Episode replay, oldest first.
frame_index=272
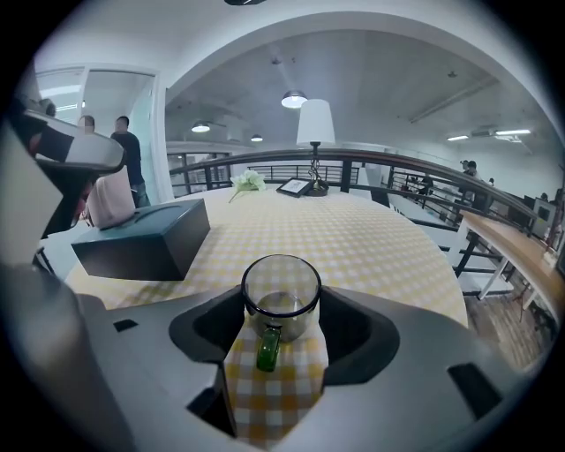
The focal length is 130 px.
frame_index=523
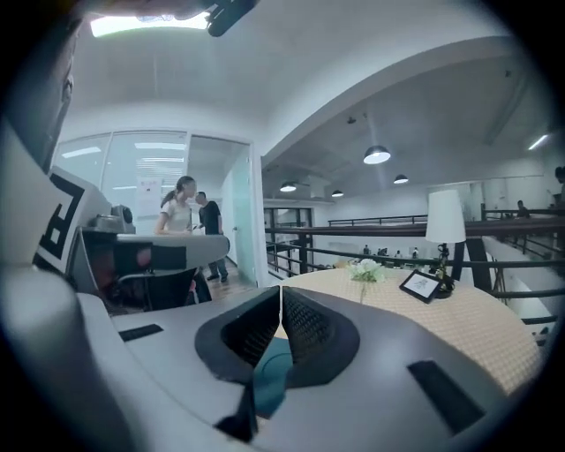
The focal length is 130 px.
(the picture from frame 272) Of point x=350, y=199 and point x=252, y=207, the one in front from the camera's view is point x=252, y=207.
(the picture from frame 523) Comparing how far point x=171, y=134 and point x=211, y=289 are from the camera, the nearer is point x=171, y=134.
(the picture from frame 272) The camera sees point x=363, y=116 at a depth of 336.2 cm.
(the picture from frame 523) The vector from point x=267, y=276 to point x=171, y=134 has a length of 238.7 cm.
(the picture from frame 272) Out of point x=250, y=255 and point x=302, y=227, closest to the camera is point x=250, y=255.
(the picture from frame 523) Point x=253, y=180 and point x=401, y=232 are 178.8 cm apart.
